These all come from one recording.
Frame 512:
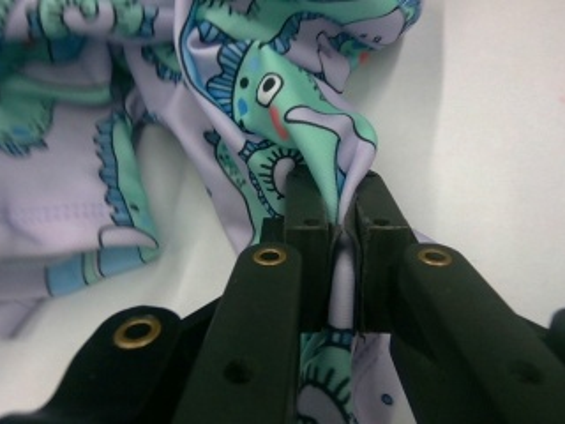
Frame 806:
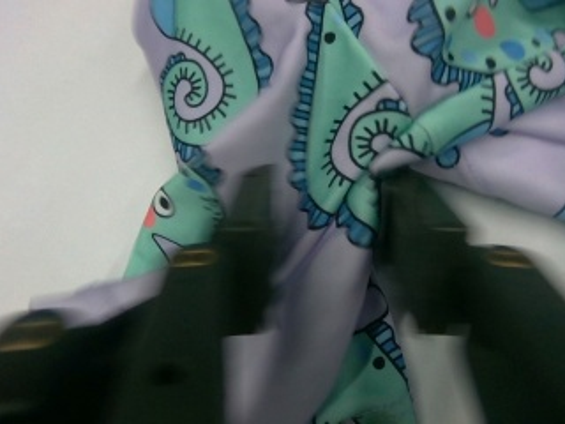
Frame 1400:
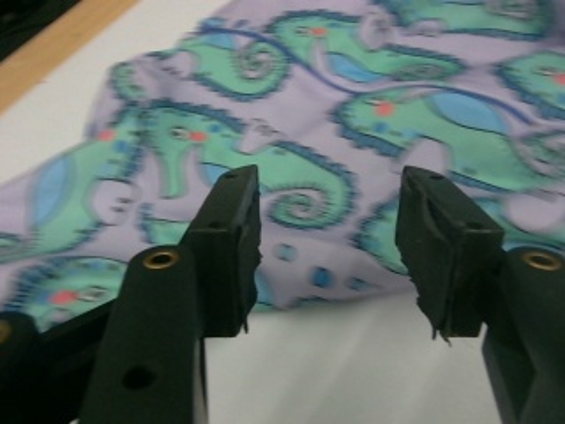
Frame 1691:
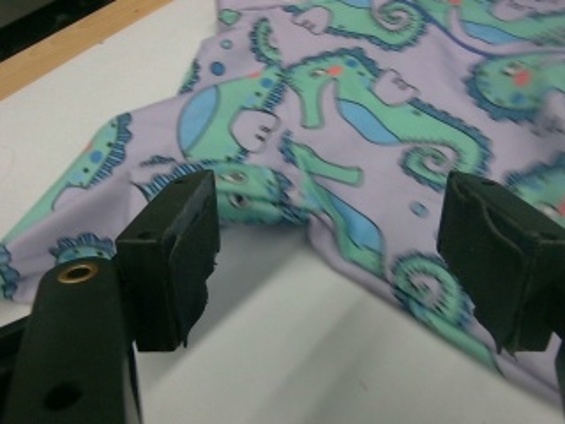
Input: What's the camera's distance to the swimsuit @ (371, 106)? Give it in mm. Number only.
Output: 193
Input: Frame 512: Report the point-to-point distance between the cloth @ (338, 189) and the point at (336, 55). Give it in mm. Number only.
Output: 71
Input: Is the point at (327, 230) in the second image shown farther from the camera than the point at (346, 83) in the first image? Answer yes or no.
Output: No.
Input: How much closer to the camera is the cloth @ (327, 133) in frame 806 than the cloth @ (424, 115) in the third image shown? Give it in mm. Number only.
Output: 85
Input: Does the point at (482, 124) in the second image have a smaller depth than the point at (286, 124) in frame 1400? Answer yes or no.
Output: Yes.
